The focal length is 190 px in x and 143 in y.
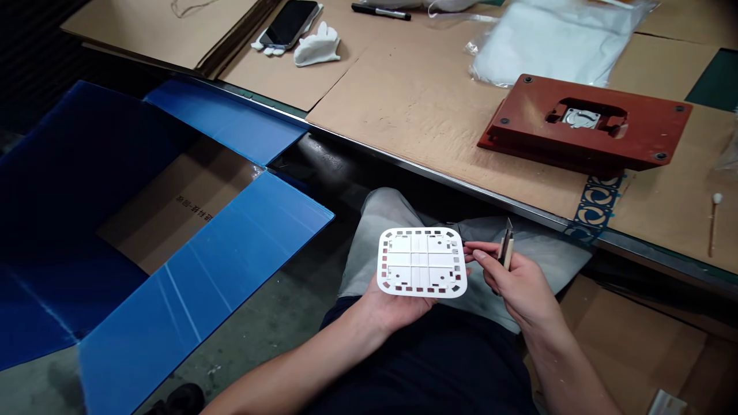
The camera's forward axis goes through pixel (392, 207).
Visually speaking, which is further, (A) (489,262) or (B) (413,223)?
(B) (413,223)

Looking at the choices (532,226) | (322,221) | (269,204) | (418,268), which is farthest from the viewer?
(532,226)

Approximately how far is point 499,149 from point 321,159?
3.299ft

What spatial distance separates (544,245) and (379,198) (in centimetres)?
40.2

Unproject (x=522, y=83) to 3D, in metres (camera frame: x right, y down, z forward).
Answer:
(0.178, -0.225, 0.254)

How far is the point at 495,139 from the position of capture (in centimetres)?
29.0

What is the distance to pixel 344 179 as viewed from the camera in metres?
1.068

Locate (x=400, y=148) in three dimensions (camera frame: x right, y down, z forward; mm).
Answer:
(13, -134, 323)

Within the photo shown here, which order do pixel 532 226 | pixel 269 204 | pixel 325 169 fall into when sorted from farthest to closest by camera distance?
1. pixel 325 169
2. pixel 532 226
3. pixel 269 204

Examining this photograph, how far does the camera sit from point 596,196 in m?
0.279

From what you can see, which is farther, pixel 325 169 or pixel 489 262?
pixel 325 169

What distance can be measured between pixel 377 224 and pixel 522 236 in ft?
1.071

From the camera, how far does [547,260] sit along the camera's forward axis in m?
0.350

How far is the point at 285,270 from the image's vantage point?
0.980 metres

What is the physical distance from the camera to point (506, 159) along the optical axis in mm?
303

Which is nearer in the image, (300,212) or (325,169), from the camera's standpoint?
(300,212)

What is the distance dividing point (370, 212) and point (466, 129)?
0.331m

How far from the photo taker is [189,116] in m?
0.431

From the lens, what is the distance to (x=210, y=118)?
42.2 cm

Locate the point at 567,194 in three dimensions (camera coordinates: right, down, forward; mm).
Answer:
(268, -26, 284)

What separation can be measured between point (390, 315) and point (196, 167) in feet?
2.695

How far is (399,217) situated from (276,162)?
100.2cm

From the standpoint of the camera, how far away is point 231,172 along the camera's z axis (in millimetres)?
569
